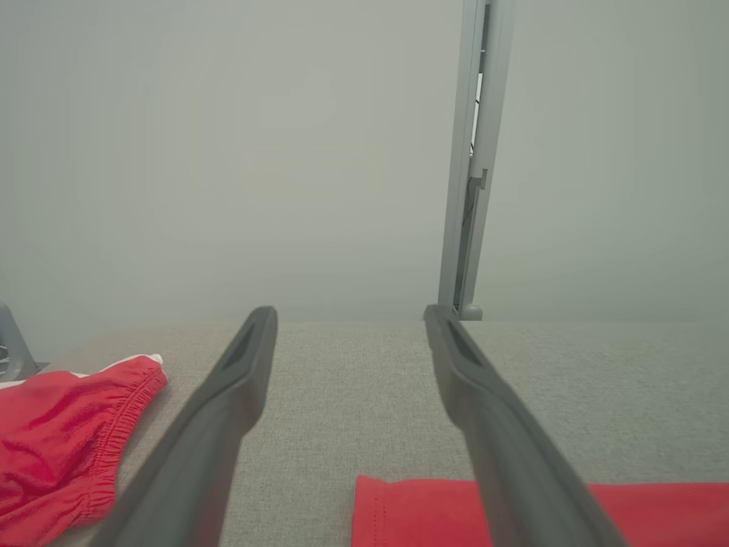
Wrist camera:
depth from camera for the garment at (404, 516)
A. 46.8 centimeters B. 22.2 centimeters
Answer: B
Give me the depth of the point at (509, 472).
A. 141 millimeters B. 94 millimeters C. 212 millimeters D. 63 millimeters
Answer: D
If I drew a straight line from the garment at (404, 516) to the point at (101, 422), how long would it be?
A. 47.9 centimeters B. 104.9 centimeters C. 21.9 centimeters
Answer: C
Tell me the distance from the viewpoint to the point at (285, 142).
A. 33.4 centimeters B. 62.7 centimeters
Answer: B
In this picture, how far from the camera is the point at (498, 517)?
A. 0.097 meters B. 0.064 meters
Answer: B
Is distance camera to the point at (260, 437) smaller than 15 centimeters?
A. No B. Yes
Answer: A
